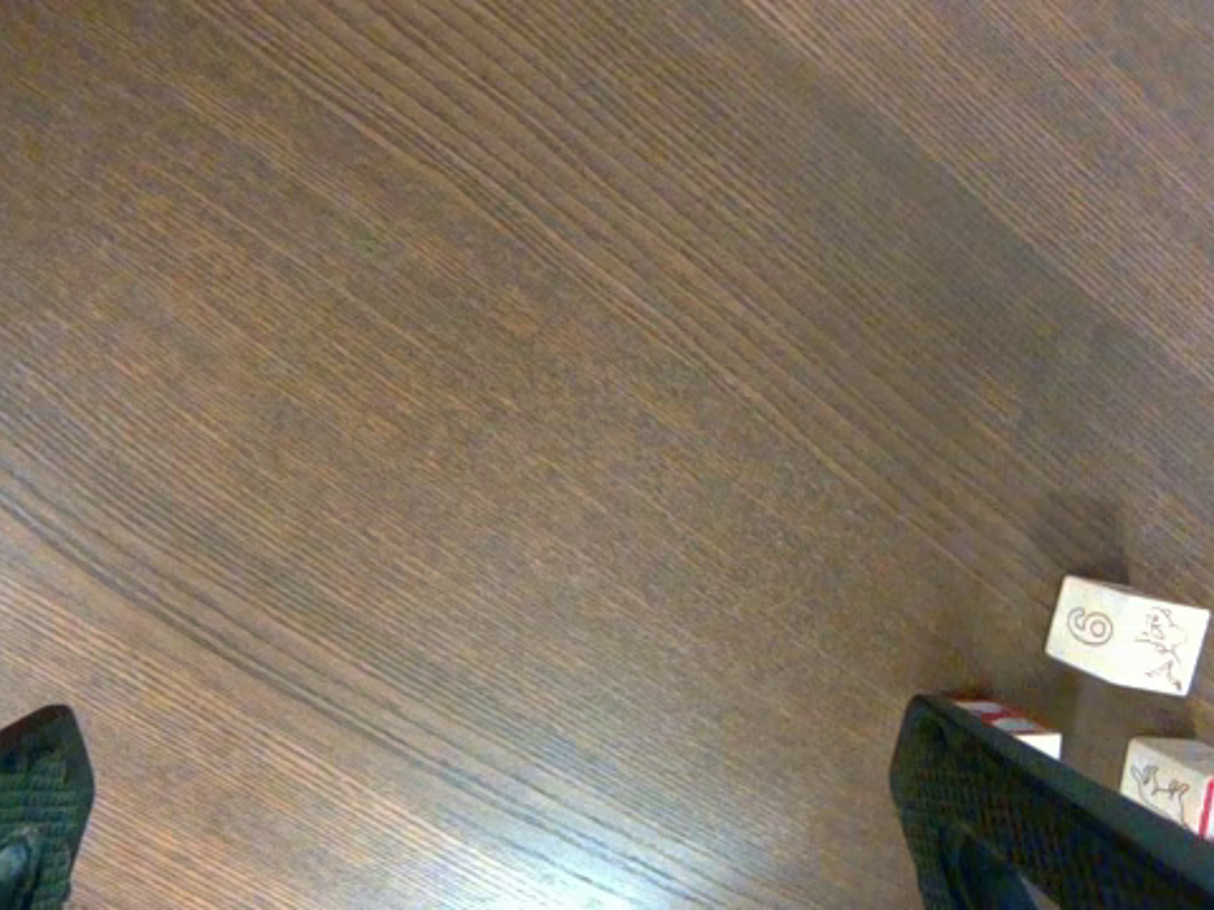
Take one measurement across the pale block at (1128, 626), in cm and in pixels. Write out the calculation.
Physical size ~ 3.1 cm
Opposite edges: (1113, 683), (1138, 593)
Size in pixels = sqrt((1138 - 1113)**2 + (683 - 593)**2) = 93 px
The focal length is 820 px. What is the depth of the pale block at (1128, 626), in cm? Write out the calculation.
Distance from the camera = focal length * physical size / size in pixels = 820 * 3.1 / 93 = 27.3 cm
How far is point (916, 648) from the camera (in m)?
0.29
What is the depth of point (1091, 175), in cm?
28.4
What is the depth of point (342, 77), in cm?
25.0
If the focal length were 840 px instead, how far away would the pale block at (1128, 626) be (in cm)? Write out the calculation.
Distance from the camera = focal length * physical size / size in pixels = 840 * 3.1 / 93 = 28.0 cm
